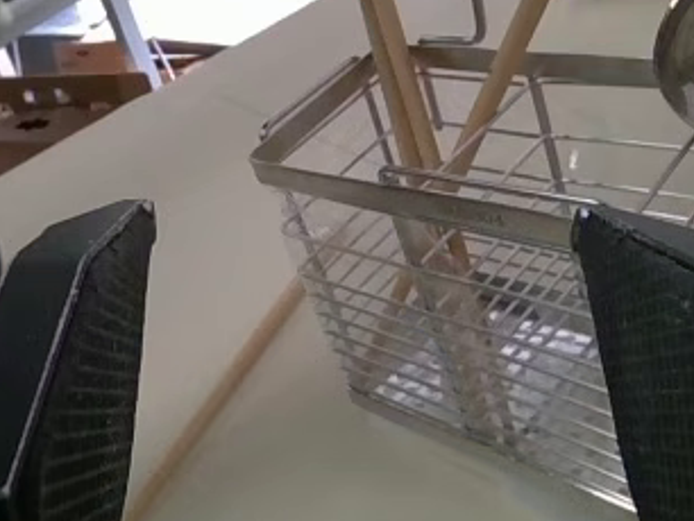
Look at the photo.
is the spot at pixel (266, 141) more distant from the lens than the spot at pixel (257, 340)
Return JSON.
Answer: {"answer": false}
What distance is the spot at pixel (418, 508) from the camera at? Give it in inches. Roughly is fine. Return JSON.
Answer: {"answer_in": 14}
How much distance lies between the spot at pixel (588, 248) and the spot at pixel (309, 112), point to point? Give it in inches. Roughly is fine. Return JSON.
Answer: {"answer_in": 9}
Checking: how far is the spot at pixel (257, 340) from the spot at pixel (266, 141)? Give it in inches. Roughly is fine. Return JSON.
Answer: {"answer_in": 6}
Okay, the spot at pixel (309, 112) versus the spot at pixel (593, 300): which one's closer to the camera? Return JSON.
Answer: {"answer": "spot at pixel (593, 300)"}
